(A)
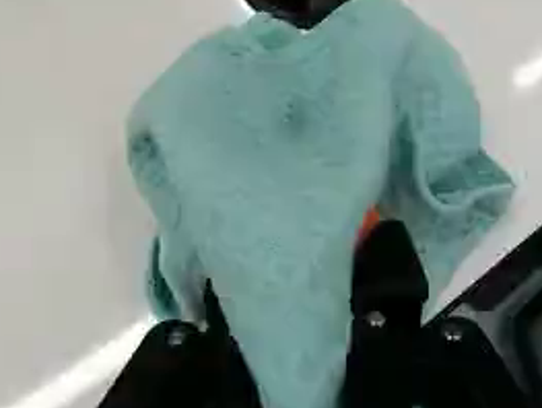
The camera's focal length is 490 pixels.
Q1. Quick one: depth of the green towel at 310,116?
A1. approximately 0.151 meters

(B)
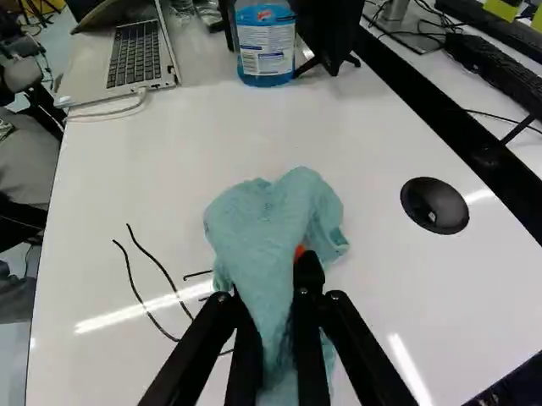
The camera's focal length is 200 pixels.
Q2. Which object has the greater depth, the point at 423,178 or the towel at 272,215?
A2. the point at 423,178

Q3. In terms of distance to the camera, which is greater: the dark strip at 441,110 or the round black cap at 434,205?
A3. the dark strip

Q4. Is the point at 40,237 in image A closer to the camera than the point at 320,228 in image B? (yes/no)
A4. no

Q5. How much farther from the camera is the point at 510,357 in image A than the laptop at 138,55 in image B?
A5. 0.489 meters

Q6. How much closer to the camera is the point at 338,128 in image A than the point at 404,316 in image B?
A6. 0.064 meters

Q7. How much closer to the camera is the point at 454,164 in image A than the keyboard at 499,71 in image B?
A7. 0.196 meters

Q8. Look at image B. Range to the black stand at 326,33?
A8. approximately 0.323 meters

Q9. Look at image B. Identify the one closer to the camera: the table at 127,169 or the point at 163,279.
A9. the point at 163,279

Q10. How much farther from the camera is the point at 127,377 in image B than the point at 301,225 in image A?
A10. 0.053 meters

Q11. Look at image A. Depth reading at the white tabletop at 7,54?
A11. approximately 0.265 meters

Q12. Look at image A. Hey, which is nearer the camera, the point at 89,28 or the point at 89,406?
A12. the point at 89,406

